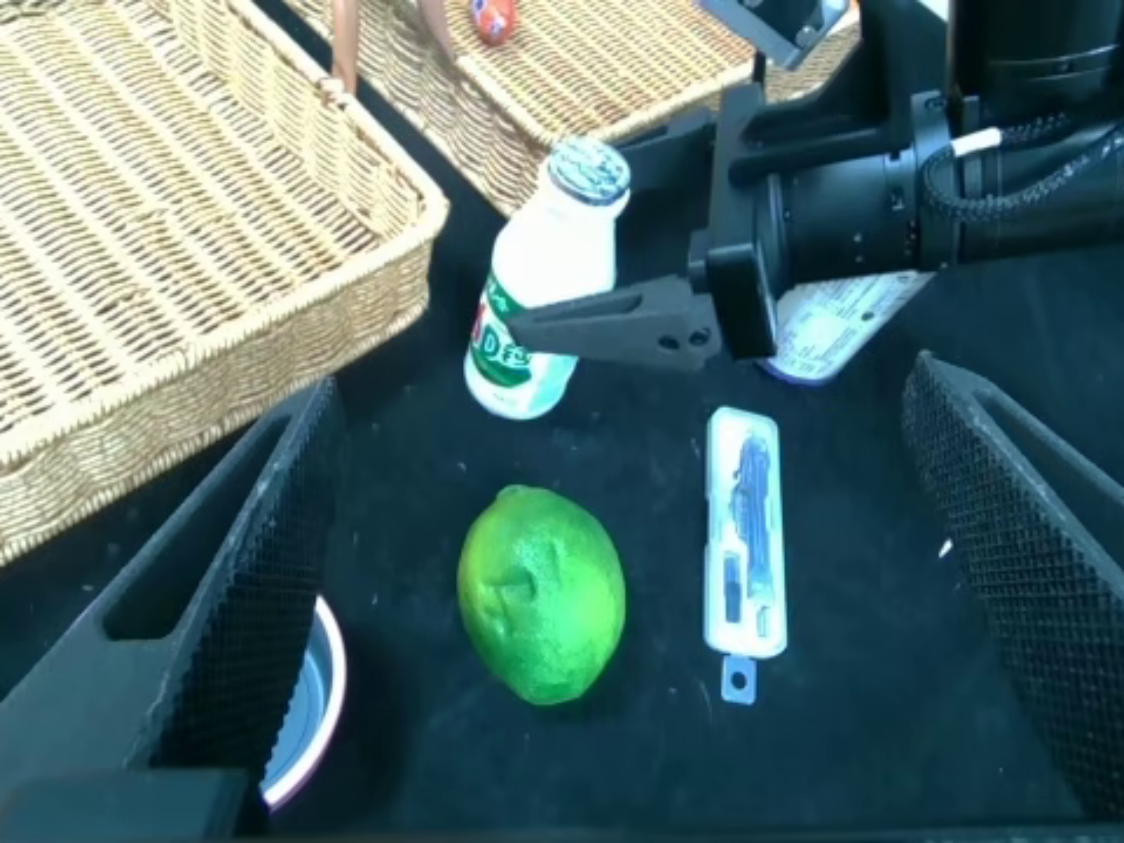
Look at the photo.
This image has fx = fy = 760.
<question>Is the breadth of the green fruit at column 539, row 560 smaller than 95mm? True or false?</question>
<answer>true</answer>
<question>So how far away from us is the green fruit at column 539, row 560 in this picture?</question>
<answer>~279mm</answer>
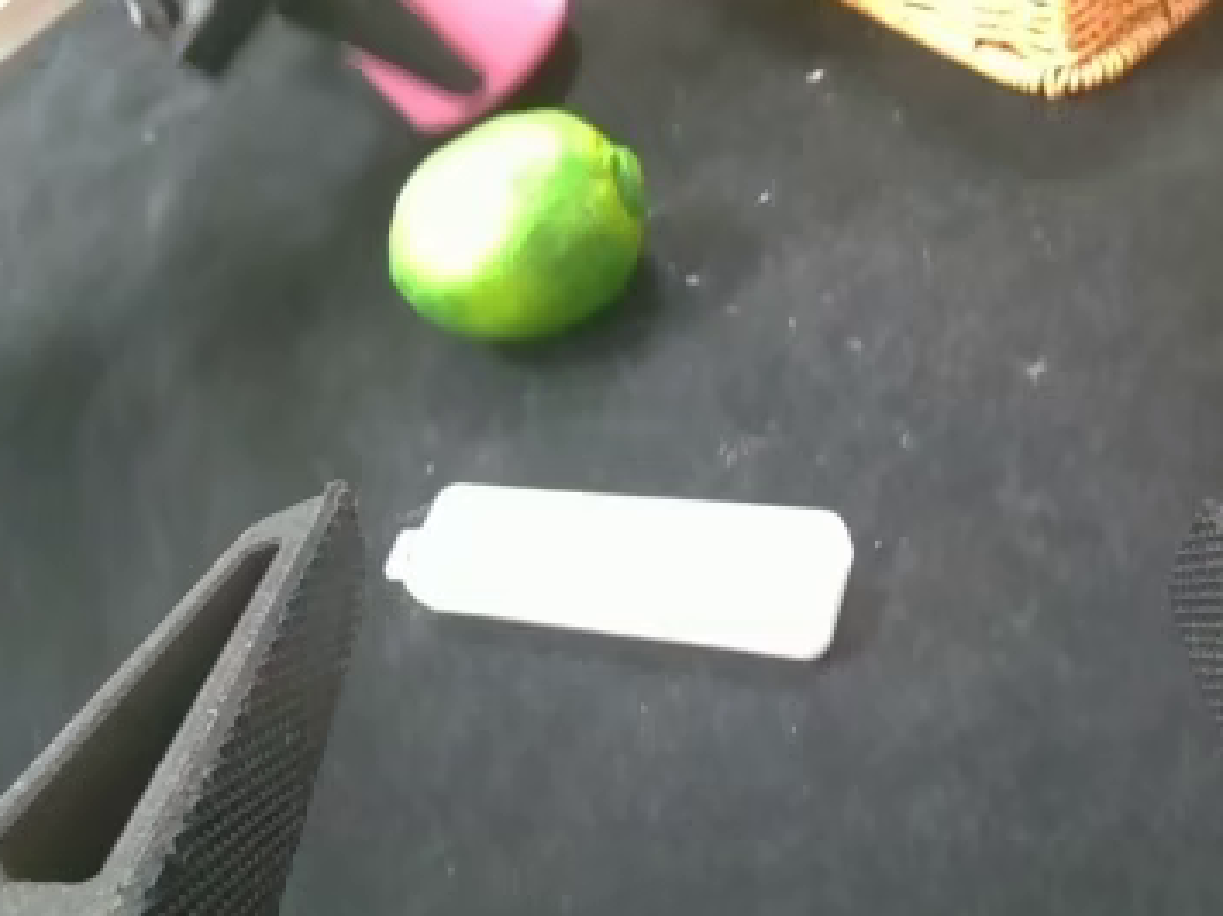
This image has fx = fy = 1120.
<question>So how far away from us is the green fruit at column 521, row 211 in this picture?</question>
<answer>~320mm</answer>
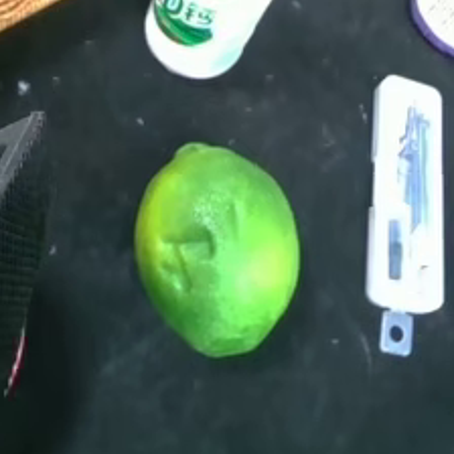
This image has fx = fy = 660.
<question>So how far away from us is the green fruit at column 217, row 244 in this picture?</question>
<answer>~241mm</answer>
